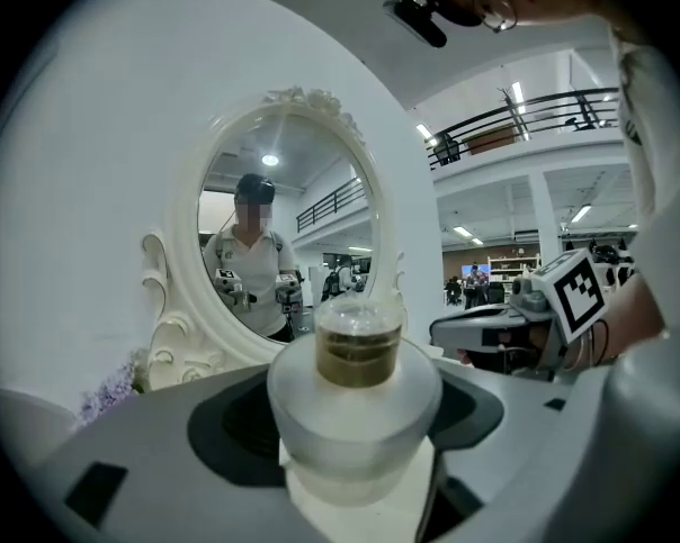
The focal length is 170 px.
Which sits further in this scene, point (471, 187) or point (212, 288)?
point (471, 187)

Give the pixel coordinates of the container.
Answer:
(354, 399)

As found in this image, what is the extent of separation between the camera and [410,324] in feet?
1.924

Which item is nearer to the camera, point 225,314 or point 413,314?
point 225,314

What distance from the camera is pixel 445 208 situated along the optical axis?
3043 mm

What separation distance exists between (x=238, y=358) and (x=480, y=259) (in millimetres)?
6216

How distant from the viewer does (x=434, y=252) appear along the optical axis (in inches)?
32.07

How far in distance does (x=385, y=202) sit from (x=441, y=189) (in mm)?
2743

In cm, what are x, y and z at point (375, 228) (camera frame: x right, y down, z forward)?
(11.2, -13.6, 52.2)

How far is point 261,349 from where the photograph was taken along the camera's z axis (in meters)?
0.263

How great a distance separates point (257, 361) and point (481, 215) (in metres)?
4.631

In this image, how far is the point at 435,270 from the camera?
809mm

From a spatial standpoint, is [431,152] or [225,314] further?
[431,152]

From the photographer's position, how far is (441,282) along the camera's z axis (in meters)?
0.880

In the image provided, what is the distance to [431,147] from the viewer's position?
2.680 metres

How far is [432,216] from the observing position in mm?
847

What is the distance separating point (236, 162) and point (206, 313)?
0.295m

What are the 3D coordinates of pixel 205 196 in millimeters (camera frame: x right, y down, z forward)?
(-239, -134, 245)
